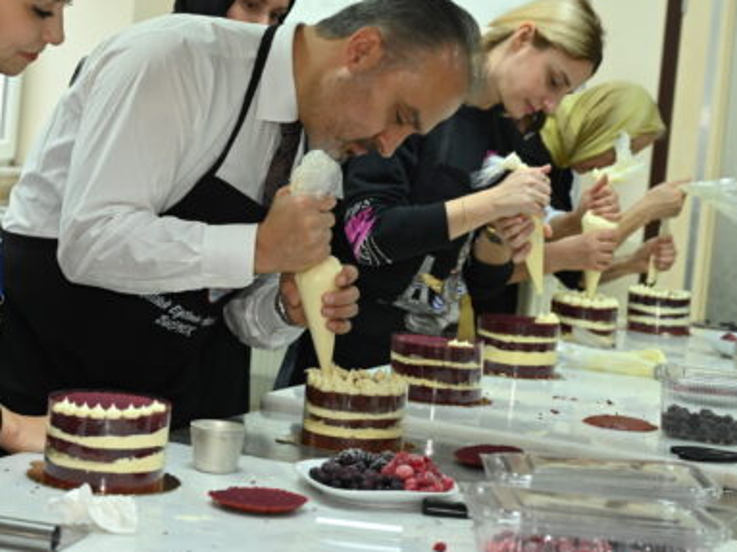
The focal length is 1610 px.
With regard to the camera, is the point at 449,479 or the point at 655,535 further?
the point at 449,479

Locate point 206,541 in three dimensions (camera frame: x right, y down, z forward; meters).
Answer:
(-0.20, 0.33, 2.03)

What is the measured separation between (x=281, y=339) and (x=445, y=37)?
2.23ft

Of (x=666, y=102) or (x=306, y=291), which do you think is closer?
(x=306, y=291)

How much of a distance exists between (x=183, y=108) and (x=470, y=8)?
14.8 feet

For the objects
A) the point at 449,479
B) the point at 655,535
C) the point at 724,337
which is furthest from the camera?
the point at 724,337

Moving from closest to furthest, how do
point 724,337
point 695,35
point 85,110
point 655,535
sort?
point 655,535 → point 85,110 → point 724,337 → point 695,35

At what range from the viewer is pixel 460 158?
4.16 meters

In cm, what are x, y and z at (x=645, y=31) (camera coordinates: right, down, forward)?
(121, -107, 712)

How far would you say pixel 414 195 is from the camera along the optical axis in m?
4.02

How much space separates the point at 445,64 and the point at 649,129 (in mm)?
2999

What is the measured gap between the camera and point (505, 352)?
3.77 metres

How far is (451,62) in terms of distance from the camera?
292 centimetres

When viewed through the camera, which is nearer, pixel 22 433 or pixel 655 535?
pixel 655 535

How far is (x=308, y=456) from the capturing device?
2643mm

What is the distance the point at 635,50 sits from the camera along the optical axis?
7.12 meters

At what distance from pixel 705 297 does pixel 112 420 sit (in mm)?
5381

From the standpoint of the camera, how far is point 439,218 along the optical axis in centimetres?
367

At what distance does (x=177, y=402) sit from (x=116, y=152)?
57cm

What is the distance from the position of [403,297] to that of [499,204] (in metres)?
0.45

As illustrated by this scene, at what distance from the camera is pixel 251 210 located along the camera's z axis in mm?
3025

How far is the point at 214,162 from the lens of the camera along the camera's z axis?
299 centimetres

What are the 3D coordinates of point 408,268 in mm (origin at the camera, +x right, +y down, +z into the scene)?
(98, -19, 3959)
